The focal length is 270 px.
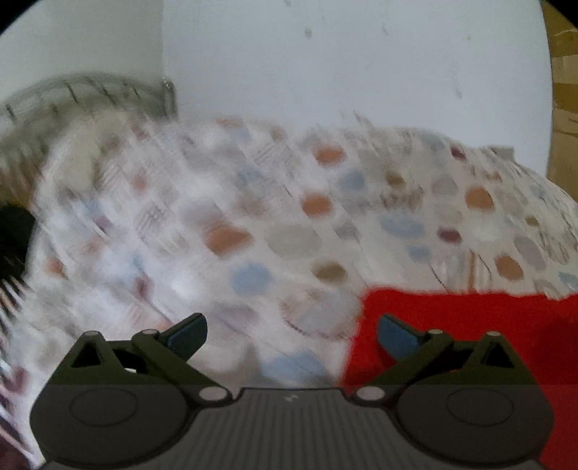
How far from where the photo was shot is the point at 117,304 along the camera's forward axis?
29.9 centimetres

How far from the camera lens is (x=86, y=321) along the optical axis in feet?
0.920

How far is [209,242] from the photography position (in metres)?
0.349

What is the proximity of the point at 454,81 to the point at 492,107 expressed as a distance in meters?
0.242

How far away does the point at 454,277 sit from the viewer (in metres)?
0.273

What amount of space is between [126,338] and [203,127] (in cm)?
56.0

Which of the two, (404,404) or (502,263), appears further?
(502,263)

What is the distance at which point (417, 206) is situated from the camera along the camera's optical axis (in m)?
0.412

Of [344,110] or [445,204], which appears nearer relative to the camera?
[445,204]

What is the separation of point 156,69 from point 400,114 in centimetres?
149.8

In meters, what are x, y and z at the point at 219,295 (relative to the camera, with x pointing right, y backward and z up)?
(-0.079, -0.285, -0.049)

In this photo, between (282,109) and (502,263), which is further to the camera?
(282,109)

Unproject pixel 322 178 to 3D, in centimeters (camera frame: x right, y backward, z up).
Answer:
(5.3, -45.4, 12.6)

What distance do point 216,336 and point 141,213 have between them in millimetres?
302

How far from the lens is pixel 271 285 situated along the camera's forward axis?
290 mm

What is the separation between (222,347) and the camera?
215 millimetres

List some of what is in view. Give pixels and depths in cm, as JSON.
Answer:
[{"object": "red garment", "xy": [459, 325], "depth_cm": 19.3}, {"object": "pale wall", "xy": [343, 65], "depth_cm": 110.0}]

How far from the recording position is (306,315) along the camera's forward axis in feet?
0.813
